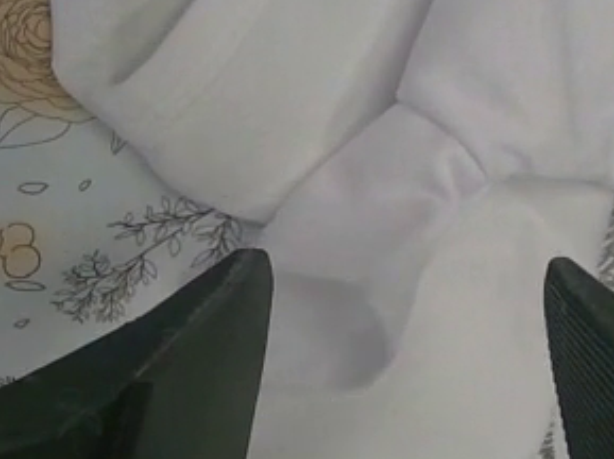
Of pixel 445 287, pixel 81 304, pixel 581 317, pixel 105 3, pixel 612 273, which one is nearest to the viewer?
pixel 581 317

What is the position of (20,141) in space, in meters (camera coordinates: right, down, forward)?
(-0.063, -0.020, 0.192)

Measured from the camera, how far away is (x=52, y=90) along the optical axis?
19.0 centimetres

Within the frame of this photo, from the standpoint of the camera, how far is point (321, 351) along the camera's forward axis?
0.210 meters

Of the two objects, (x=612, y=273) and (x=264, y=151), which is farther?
(x=612, y=273)

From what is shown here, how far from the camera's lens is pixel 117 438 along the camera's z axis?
0.267ft

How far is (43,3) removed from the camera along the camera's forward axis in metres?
0.184

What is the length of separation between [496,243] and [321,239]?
5.6 cm

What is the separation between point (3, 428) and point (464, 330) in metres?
0.181

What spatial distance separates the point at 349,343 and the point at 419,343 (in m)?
0.034

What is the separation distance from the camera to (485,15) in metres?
0.215

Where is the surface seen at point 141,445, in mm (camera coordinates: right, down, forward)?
(-16, 21, 87)

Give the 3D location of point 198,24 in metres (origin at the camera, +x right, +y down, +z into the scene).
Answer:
(-0.025, -0.048, 0.194)

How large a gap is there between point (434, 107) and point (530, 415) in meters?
0.104

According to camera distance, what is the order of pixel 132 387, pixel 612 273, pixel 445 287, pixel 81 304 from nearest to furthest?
pixel 132 387, pixel 81 304, pixel 445 287, pixel 612 273

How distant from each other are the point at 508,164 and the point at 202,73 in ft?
0.292

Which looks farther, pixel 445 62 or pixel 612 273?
pixel 612 273

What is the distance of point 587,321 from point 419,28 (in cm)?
12.0

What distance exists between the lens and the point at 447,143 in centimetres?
22.3

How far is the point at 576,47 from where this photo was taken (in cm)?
22.6

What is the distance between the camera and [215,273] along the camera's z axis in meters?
0.137

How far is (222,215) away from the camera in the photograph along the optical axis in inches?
8.34
